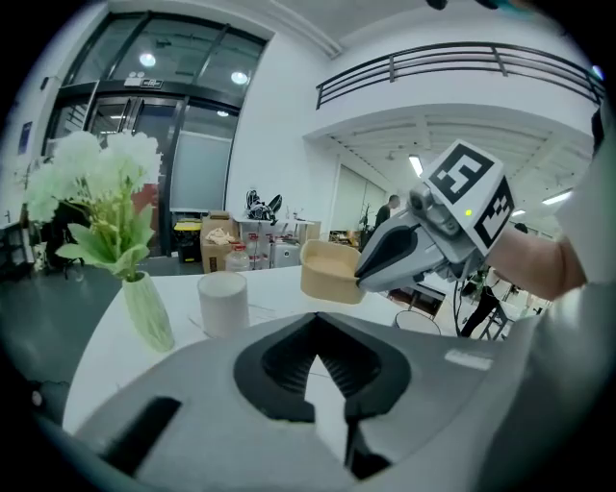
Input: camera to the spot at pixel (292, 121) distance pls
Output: 2.27 m
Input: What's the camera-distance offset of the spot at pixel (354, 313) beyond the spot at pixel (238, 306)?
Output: 0.13 m
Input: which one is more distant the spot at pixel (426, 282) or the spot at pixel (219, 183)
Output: the spot at pixel (219, 183)
